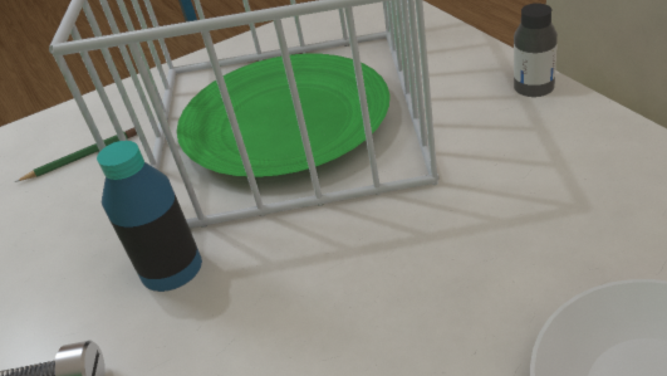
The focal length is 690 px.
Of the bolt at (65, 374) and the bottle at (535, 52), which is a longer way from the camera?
the bottle
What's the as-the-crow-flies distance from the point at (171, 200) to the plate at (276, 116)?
approx. 22.9 cm
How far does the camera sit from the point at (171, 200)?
approx. 54.6 cm
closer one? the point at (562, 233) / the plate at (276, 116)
the point at (562, 233)
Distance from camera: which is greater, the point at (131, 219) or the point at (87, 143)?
the point at (87, 143)
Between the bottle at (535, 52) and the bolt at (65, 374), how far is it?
approx. 50.0 cm
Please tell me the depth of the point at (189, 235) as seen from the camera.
approx. 57.4 cm
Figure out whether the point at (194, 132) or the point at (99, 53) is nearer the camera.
the point at (194, 132)
